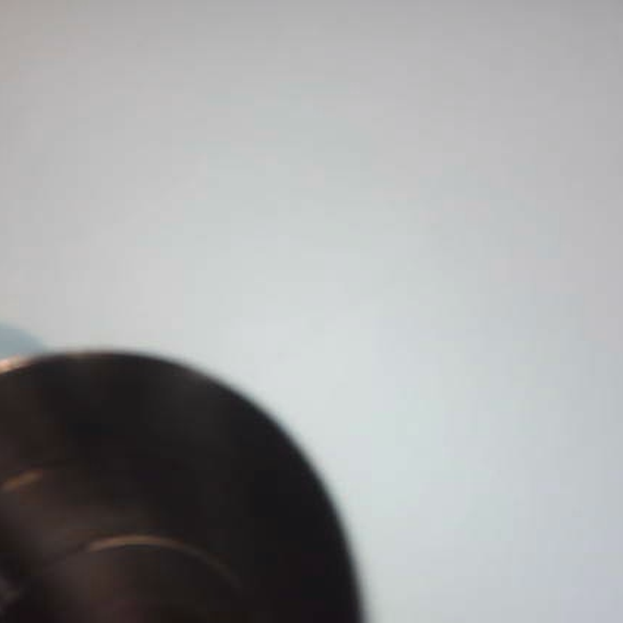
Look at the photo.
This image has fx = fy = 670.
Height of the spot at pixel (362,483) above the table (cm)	0.0
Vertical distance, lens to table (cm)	16.6
